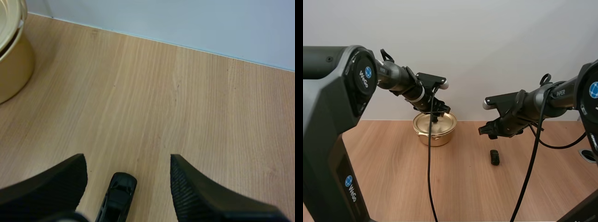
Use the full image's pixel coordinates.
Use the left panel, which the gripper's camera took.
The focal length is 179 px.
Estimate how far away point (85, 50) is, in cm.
26.3
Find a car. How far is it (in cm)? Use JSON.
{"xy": [117, 196], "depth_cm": 17.3}
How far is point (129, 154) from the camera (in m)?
0.21
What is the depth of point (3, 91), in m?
0.20
